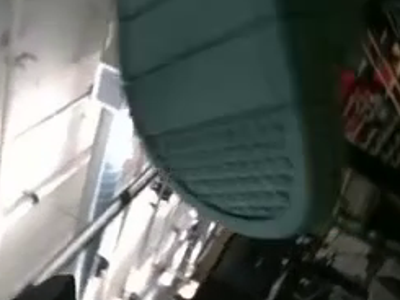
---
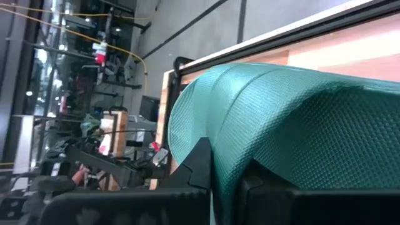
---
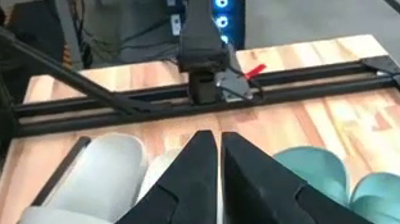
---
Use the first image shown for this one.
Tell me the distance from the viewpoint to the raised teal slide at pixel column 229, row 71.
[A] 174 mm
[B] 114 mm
A
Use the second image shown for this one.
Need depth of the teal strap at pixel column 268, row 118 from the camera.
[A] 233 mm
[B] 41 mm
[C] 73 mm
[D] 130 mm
C
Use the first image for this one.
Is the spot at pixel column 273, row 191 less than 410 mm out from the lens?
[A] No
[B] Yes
B
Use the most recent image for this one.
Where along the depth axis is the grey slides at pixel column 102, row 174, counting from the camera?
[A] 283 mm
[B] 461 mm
B
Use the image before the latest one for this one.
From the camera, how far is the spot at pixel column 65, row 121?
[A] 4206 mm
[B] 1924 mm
A
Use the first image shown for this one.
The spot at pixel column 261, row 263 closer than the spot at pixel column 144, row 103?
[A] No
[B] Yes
A
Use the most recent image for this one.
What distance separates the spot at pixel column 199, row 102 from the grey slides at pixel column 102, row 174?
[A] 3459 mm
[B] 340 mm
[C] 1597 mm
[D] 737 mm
B
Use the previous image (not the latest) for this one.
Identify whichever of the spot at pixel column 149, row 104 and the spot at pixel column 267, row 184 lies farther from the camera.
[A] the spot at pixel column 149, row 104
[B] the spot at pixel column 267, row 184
A
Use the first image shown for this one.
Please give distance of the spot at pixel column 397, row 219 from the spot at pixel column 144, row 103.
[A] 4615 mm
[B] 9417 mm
A
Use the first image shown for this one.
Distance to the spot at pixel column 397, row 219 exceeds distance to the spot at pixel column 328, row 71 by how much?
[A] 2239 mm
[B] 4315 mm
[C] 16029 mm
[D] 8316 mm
B
